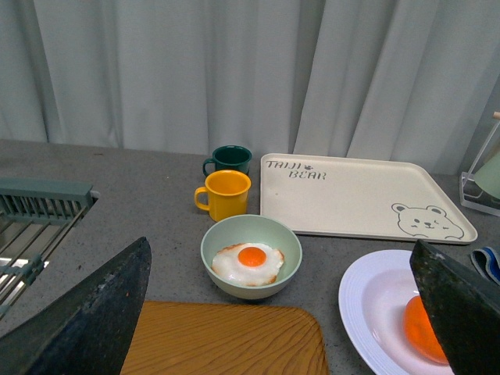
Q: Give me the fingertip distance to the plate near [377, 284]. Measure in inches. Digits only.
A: 14.6
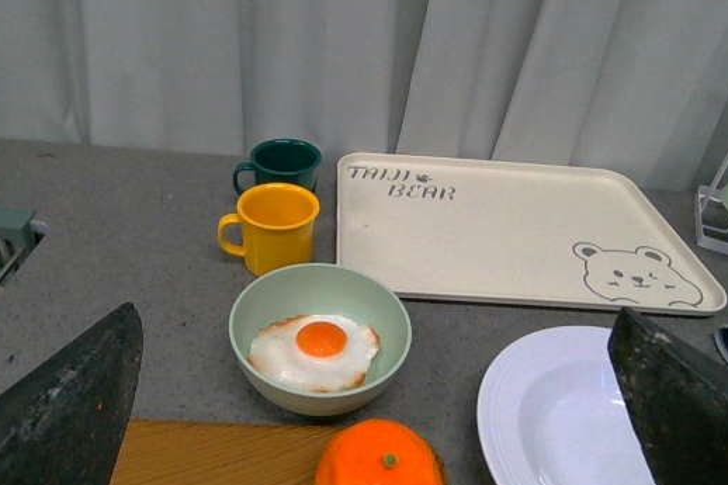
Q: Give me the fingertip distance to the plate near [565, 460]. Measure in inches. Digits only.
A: 14.0
